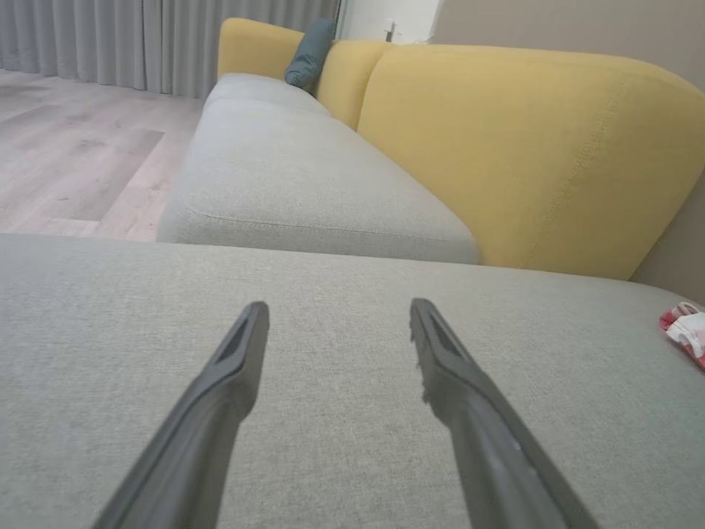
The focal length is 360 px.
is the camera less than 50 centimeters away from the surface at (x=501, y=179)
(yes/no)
No
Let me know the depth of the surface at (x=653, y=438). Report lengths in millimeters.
249 millimeters from the camera.
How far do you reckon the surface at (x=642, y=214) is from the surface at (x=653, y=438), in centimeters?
My estimate is 53.1 centimeters.
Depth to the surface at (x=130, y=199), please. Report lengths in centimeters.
Roughly 121.9 centimeters.
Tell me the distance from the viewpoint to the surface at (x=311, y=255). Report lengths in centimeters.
I'd estimate 40.2 centimeters.
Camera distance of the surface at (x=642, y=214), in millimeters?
The depth is 638 millimeters.
